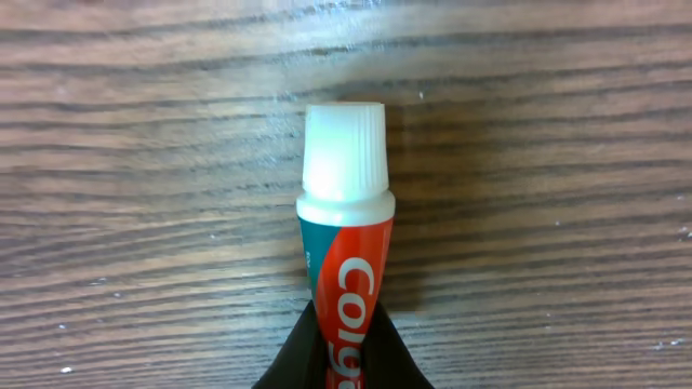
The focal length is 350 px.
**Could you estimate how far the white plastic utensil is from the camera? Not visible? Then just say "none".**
none

**Find a toothpaste tube. Give the pixel, then the depth in millimeters. Not visible? Then just say "none".**
x=345, y=244, 68 mm

